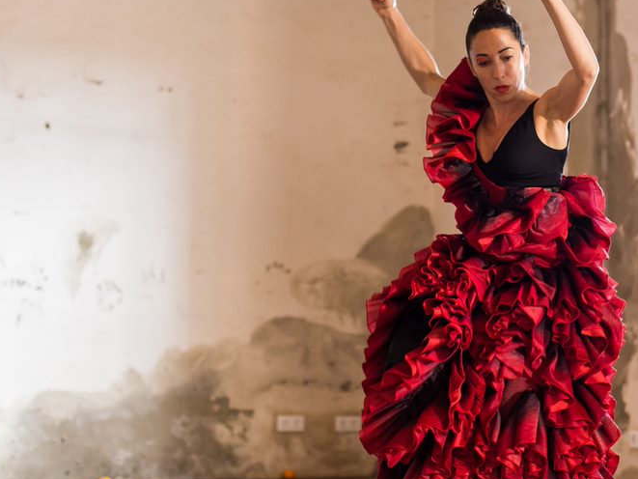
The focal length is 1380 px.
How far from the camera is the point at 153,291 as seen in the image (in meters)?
8.33

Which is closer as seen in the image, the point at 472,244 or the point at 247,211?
the point at 472,244

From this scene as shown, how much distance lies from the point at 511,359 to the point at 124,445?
4.93 m

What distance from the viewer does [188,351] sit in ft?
27.5

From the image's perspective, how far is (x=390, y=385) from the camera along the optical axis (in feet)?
12.0

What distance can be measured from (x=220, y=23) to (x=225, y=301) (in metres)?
1.71

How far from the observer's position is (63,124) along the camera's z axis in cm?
819

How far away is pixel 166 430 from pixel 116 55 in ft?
7.36

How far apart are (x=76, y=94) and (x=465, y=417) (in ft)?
16.9

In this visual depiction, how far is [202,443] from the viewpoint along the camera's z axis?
8.36 m

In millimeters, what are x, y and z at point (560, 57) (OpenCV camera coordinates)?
(1382, -1044, 7883)

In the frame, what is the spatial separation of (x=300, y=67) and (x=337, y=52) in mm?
276

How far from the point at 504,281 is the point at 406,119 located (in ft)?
17.6

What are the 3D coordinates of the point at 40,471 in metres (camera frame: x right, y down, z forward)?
(-1.58, 1.32, 7.95)

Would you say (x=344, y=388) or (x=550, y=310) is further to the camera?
(x=344, y=388)

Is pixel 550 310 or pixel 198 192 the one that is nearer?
pixel 550 310

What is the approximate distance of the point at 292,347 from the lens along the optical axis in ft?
28.2

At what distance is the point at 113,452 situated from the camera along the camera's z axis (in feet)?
26.7

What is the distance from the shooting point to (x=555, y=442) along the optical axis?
357 centimetres

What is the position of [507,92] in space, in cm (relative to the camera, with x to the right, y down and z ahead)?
(52, -41, 384)

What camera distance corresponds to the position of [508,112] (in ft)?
12.7
